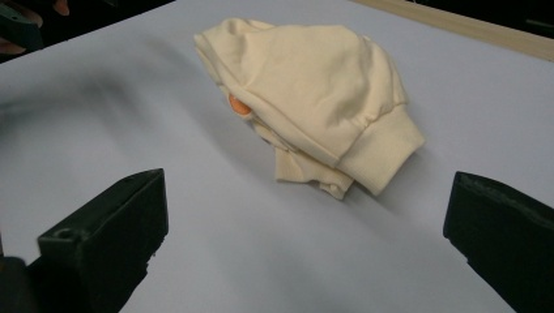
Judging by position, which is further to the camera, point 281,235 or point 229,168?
point 229,168

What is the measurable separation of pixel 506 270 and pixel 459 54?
0.323 meters

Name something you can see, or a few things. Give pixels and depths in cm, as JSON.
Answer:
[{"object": "ribbed cuff", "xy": [382, 153], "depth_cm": 19.8}]

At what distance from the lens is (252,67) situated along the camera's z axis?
224mm

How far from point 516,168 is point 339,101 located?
0.151 m

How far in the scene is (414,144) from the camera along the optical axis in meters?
0.203

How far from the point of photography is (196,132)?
0.285 meters

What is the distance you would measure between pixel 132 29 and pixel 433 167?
0.483 metres

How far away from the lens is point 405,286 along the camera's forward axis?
17.3cm

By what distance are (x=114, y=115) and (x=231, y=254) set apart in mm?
227

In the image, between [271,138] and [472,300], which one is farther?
[271,138]

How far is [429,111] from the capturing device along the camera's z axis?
10.54 inches

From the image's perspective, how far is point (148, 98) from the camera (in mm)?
334

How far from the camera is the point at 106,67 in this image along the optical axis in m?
0.394

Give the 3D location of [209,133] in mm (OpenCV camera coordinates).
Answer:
(-66, -22, 281)

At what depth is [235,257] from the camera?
0.197m

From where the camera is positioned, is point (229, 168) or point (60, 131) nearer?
point (229, 168)

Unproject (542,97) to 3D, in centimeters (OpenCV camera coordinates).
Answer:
(24.8, -5.5, 26.3)
